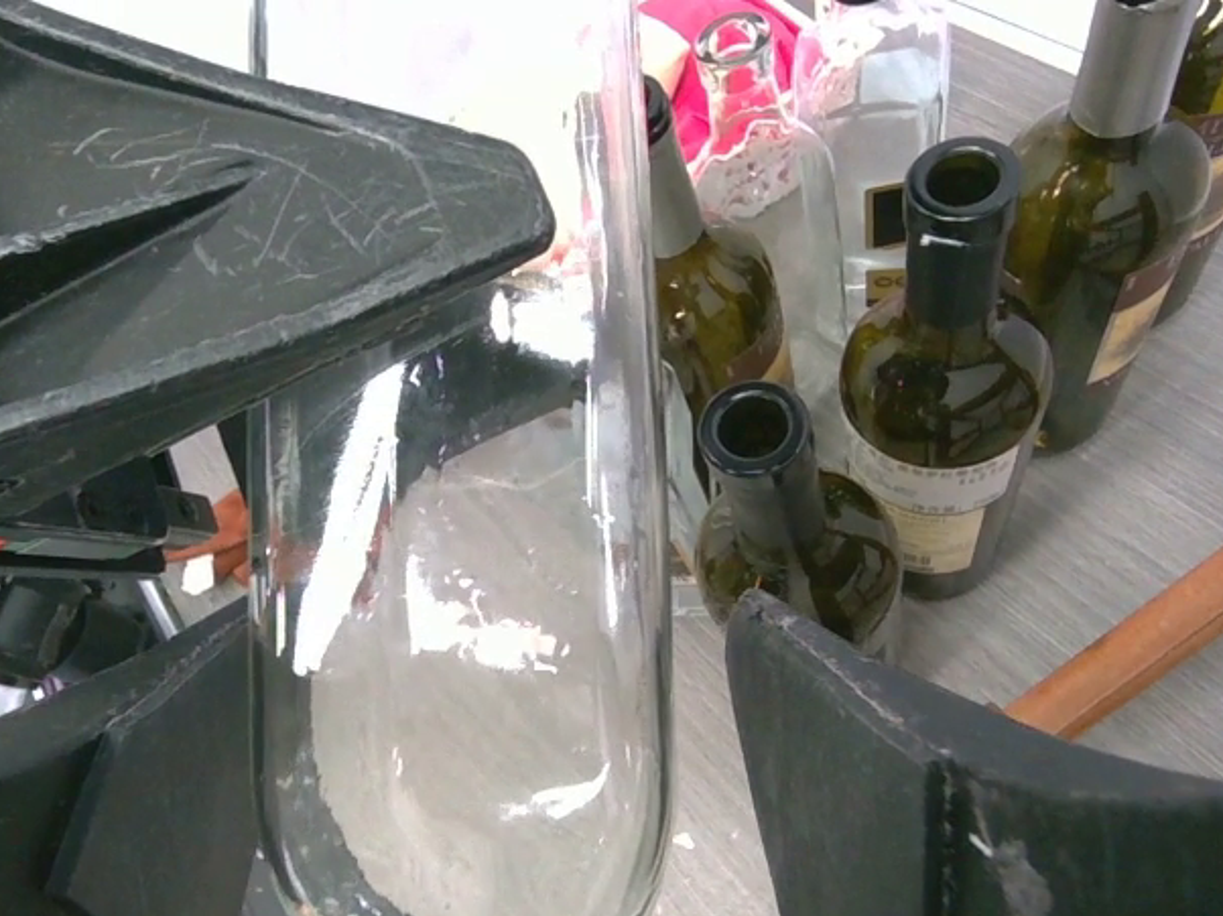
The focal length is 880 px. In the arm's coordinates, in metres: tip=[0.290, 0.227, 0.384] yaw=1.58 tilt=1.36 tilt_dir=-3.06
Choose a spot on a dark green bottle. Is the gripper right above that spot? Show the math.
Dark green bottle: pixel (801, 543)
Going straight down, the gripper lands at: (747, 836)
Gap right in the picture ~ 0.050 m
Gap up in the picture ~ 0.065 m
Picture right, in the arm's axes = (cos(yaw), sin(yaw)) = (cos(1.58), sin(1.58)) = (-0.009, 1.000)
Picture up, in the arm's axes = (-sin(yaw), cos(yaw)) = (-1.000, -0.009)
Move = gap right * picture right + gap up * picture up = 0.050 * (-0.009, 1.000) + 0.065 * (-1.000, -0.009) = (-0.065, 0.049) m
New position = tip + move = (0.290, 0.227) + (-0.065, 0.049) = (0.225, 0.276) m
Distance to move = sqrt((-0.065)**2 + 0.049**2) = 0.081 m
Lined up (within 0.02 m)? 0.081 >= 0.02, so no
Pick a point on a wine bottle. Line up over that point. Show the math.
Wine bottle: pixel (937, 386)
Going straight down, the gripper lands at: (747, 836)
Gap right in the picture ~ 0.103 m
Gap up in the picture ~ 0.123 m
Picture right, in the arm's axes = (cos(yaw), sin(yaw)) = (cos(1.58), sin(1.58)) = (-0.009, 1.000)
Picture up, in the arm's axes = (-sin(yaw), cos(yaw)) = (-1.000, -0.009)
Move = gap right * picture right + gap up * picture up = 0.103 * (-0.009, 1.000) + 0.123 * (-1.000, -0.009) = (-0.124, 0.102) m
New position = tip + move = (0.290, 0.227) + (-0.124, 0.102) = (0.166, 0.329) m
Distance to move = sqrt((-0.124)**2 + 0.102**2) = 0.161 m
Lined up to begin with (within 0.02 m)? 0.161 >= 0.02, so no
